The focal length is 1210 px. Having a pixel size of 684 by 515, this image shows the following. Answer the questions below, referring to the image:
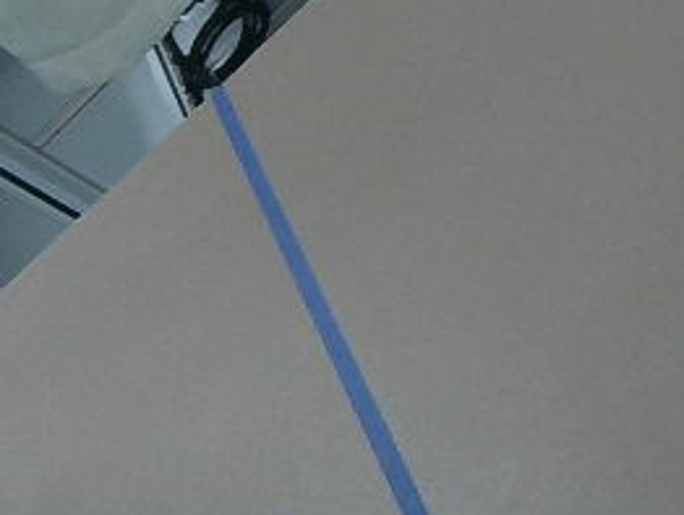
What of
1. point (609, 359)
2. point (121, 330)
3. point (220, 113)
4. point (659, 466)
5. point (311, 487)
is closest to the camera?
point (659, 466)

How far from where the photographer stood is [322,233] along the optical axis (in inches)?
23.81

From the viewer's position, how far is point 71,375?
2.214 ft

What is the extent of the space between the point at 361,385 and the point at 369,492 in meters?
0.052

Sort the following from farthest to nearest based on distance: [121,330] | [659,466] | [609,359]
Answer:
[121,330] > [609,359] > [659,466]

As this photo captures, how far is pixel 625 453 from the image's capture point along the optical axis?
42.9 cm

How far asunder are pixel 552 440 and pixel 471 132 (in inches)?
6.97

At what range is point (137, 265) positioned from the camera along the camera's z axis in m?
0.693

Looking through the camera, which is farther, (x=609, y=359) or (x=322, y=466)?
(x=322, y=466)

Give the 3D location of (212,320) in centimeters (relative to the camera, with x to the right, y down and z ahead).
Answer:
(-6.3, 3.0, 62.3)

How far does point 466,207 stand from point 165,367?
179 mm

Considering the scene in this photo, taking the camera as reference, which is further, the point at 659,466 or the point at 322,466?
the point at 322,466

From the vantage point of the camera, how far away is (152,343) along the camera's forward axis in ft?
2.118

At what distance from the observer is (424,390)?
507 mm

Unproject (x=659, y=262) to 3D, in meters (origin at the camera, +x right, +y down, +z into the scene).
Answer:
(0.123, 0.003, 0.463)

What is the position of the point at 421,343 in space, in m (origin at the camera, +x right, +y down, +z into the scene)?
(0.034, 0.037, 0.523)

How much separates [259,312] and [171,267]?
0.289ft

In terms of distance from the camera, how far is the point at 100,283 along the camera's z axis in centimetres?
70.6

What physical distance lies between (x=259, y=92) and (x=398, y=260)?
0.192 meters

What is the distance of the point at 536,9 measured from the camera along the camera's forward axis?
23.33 inches

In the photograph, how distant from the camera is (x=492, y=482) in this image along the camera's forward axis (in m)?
0.460

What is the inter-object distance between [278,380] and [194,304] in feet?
0.301
